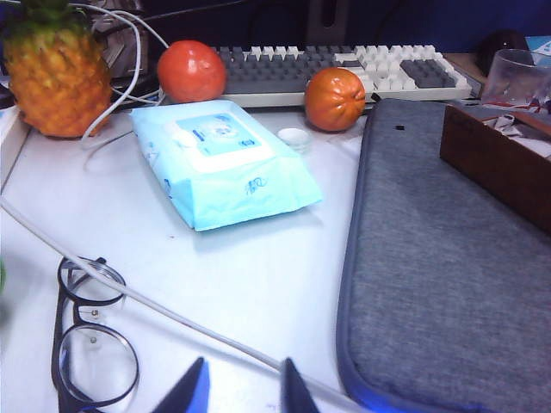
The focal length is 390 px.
What is the depth gap between the gripper fingertips and the sleeve seen at column 448, row 259, along the approach direction only? Round it.
Answer: 0.17 m
how much distance between gripper fingers and the case seen at column 499, row 164
Round it.
Answer: 0.31 m
To center the gripper on the sleeve seen at column 448, row 259, go left or right?
Answer: right
